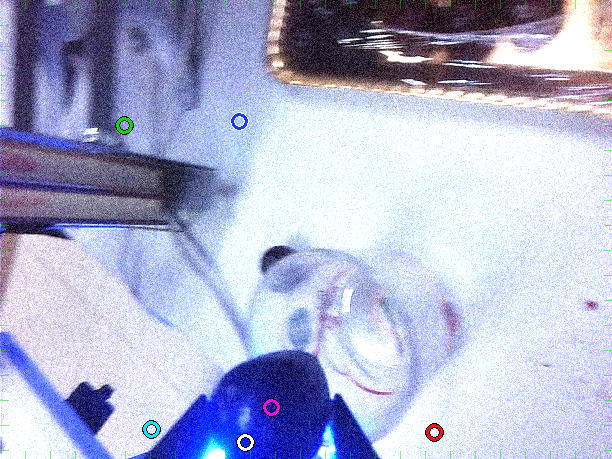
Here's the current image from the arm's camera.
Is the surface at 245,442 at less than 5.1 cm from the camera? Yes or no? no
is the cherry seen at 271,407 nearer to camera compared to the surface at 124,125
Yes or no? yes
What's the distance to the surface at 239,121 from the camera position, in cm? 31.9 cm
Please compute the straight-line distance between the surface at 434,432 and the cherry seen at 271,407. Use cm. 18.6 cm
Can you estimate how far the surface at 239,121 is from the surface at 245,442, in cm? 26.1 cm
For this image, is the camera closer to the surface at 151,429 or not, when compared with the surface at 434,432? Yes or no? no
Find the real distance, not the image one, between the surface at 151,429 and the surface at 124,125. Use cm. 157.5 cm
